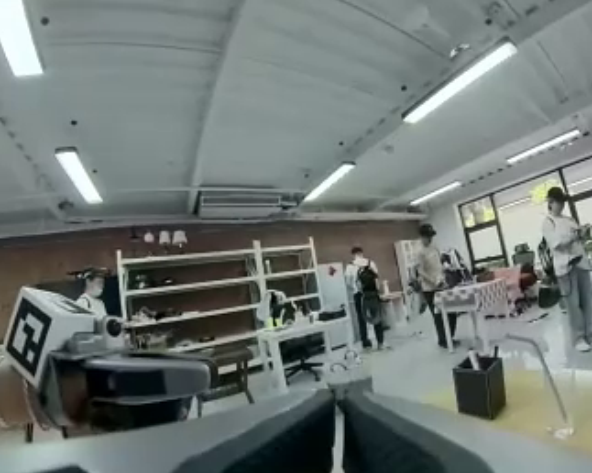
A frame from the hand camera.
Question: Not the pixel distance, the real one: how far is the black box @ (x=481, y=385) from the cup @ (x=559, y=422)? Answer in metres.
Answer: about 0.189 metres

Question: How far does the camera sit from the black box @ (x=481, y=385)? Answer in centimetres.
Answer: about 47.1 centimetres

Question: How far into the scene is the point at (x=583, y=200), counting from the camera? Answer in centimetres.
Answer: about 368.6 centimetres

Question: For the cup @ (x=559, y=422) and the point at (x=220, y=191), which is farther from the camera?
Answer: the point at (x=220, y=191)

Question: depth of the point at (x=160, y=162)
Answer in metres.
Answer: about 3.479 metres

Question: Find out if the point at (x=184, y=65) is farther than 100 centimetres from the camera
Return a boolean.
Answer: true

